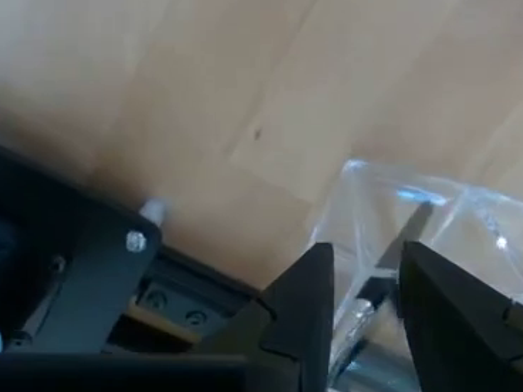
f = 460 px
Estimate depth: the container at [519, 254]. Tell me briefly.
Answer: Around 204 millimetres.
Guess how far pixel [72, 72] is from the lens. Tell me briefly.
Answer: 188 millimetres from the camera.
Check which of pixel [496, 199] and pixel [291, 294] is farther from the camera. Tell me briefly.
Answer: That would be pixel [496, 199].
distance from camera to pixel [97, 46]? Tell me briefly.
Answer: Approximately 181 millimetres.
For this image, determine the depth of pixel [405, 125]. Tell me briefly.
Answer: I'd estimate 179 millimetres.
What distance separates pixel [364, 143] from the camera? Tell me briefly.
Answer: Maybe 185 millimetres.
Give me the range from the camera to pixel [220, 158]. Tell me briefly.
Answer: Maybe 198 millimetres.
